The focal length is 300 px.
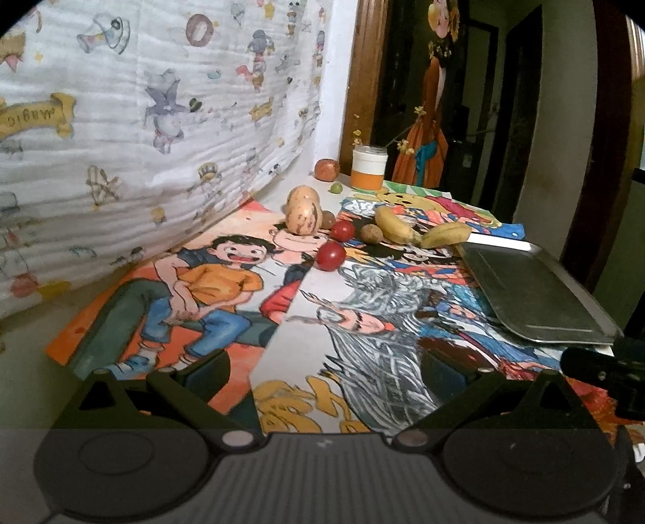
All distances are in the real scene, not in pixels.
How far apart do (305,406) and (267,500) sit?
0.12 m

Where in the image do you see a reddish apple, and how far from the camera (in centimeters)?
(327, 169), 71.7 centimeters

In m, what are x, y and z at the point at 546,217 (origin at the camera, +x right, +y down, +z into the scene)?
(1.140, -0.322, 1.210)

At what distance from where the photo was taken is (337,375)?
7.21 inches

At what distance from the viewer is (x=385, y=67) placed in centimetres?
77.2

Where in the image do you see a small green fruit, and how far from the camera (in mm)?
(336,188), 638 mm

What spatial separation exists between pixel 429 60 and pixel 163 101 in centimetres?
121.6

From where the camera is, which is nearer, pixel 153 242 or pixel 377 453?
pixel 377 453

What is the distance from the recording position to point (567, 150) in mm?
994

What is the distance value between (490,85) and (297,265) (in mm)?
2753

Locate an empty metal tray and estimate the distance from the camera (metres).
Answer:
[536,290], 0.339 metres

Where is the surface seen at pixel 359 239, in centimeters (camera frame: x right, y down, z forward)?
(4.8, -5.7, 41.8)

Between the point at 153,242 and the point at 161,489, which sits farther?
the point at 153,242

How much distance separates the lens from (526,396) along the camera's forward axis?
0.222 ft

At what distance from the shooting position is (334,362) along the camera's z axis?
19.5 centimetres

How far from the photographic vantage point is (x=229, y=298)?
0.25 m

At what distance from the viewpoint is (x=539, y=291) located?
0.34m

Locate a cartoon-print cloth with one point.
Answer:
(141,141)

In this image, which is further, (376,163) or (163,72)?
(376,163)

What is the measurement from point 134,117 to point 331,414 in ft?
0.81

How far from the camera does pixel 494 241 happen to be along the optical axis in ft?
1.56

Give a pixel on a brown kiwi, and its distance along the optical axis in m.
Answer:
(371, 233), 0.391 m
